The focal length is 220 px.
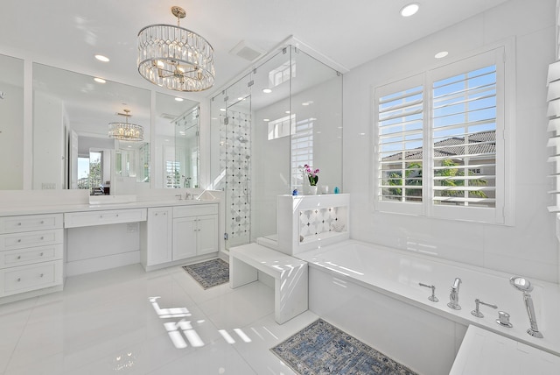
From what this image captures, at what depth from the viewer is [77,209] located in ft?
8.25

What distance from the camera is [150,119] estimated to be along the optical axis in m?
3.47

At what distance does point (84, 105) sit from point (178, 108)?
3.92 feet

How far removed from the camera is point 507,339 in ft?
3.72

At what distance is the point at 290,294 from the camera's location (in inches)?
79.7

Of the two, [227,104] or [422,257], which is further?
[227,104]

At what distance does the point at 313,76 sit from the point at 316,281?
2.35 metres

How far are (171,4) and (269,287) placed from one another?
9.58 ft

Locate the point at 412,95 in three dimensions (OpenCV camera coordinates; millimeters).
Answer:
(1390, -959, 2352)

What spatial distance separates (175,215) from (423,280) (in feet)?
10.2

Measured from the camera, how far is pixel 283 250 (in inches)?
95.5

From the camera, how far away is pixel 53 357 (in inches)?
61.7

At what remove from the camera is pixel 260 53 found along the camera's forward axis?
2615mm

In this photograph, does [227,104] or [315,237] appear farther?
[227,104]

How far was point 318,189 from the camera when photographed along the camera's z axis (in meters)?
2.89

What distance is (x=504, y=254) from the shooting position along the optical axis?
1.85m

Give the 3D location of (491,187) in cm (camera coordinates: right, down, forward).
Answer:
(177, 0, 188)

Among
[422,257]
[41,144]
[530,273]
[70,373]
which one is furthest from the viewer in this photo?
[41,144]

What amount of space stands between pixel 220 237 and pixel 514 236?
11.3 ft

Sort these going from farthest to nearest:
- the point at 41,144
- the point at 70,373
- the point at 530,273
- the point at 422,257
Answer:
the point at 41,144, the point at 422,257, the point at 530,273, the point at 70,373

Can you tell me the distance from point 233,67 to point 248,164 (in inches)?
51.2

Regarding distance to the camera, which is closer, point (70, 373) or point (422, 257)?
point (70, 373)

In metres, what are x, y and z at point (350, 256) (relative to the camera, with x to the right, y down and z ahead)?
(0.81, 0.79, 2.57)
